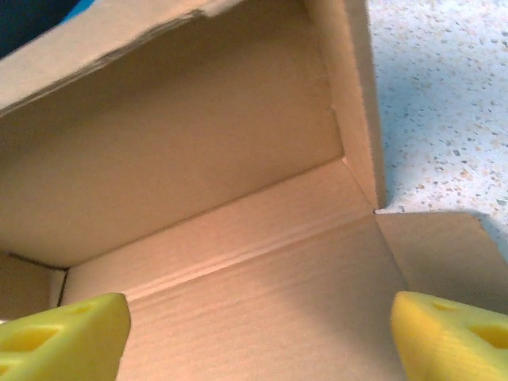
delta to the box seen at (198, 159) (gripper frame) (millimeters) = 37 left, then 5 up, then 117 forward
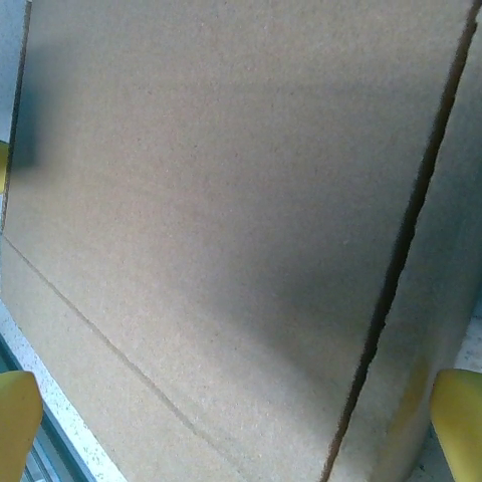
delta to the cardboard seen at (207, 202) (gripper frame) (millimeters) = 8 left, then 29 up, then 50 forward
